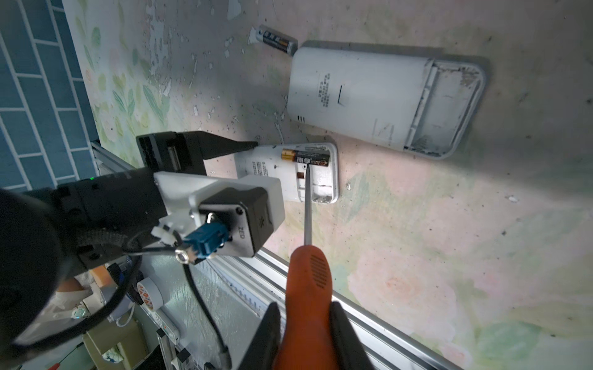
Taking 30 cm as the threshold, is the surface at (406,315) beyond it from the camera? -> No.
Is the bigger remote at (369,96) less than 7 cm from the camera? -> No.
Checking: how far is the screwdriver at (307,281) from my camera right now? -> 8.8 cm.
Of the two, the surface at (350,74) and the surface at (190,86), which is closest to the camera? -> The surface at (350,74).
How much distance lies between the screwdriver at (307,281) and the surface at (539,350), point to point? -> 19.7 cm.
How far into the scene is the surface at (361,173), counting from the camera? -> 18.4 cm.
